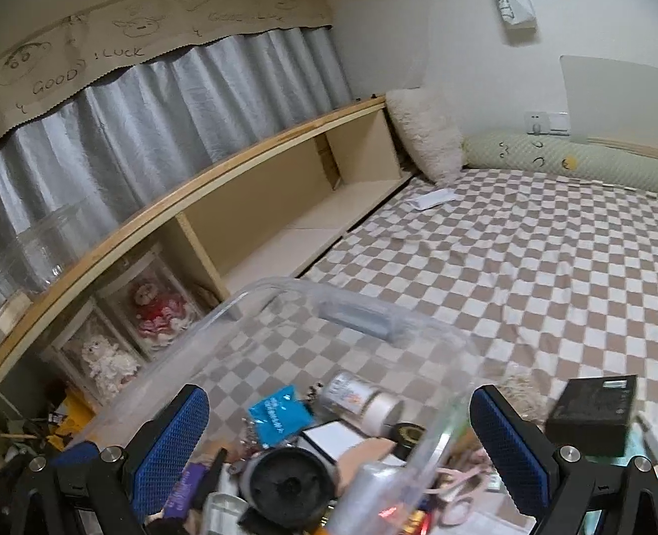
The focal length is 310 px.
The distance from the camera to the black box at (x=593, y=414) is 20 centimeters.
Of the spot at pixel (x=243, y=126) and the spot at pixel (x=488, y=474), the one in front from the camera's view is the spot at pixel (x=488, y=474).
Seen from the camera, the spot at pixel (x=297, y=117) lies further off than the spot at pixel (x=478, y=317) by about 56 centimeters.
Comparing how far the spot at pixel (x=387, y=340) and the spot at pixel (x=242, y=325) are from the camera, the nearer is the spot at pixel (x=387, y=340).
